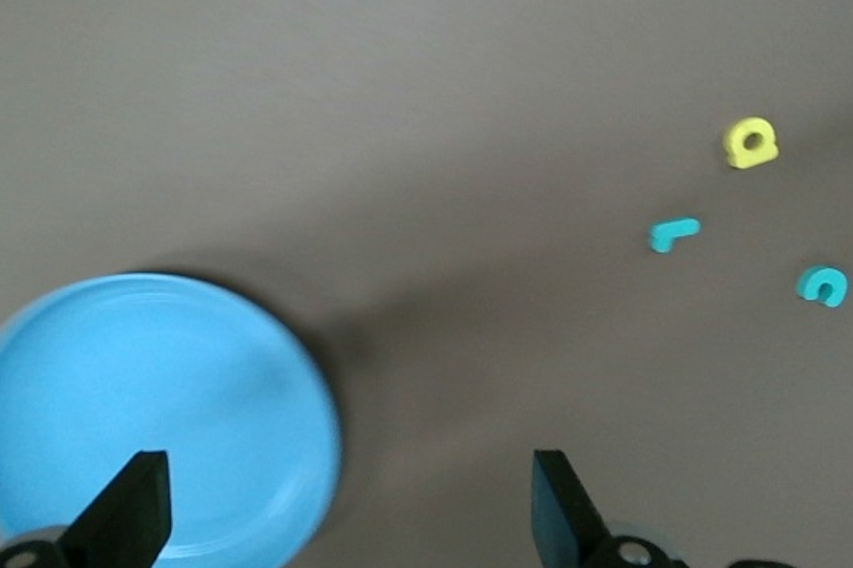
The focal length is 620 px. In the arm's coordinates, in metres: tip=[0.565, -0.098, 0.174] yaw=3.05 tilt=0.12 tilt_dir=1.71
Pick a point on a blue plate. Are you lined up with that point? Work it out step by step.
Blue plate: at (121, 365)
Spot straight below the gripper: (363, 274)
Error right in the picture ≈ -0.136 m
Error up in the picture ≈ -0.047 m
Picture right, in the arm's axes = (cos(yaw), sin(yaw)) = (cos(3.05), sin(3.05)) = (-0.996, 0.091)
Picture up, in the arm's axes = (-sin(yaw), cos(yaw)) = (-0.091, -0.996)
Move = error right × picture right + error up × picture up = -0.136 × (-0.996, 0.091) + (-0.047) × (-0.091, -0.996) = (0.140, 0.034) m
Target = tip + move = (0.565, -0.098) + (0.140, 0.034) = (0.705, -0.064) m
Distance to move = √(0.140² + 0.034²) = 0.144 m
Lined up (within 0.02 m)? 0.144 ≥ 0.02, so no
